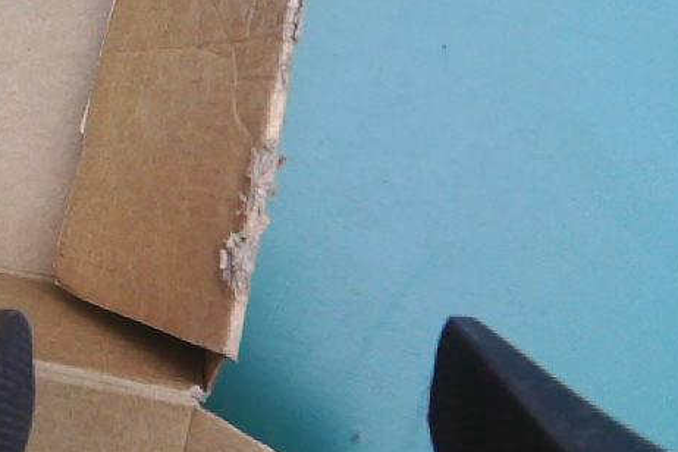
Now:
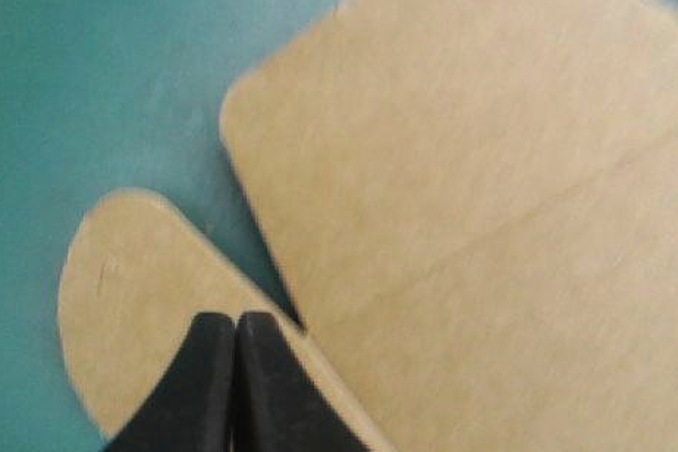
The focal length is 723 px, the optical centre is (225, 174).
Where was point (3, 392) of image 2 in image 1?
out of view
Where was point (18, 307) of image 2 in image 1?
out of view
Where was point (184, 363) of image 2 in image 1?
on the gripper
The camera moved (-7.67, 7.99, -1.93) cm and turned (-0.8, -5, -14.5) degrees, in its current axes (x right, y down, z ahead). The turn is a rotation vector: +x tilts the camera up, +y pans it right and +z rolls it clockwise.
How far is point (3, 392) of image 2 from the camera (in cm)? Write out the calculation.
In image 1: out of view, so can't triangulate
Depth ≈ 31.6 cm
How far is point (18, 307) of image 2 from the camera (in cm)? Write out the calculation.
In image 1: out of view, so can't triangulate
Depth ≈ 32.0 cm
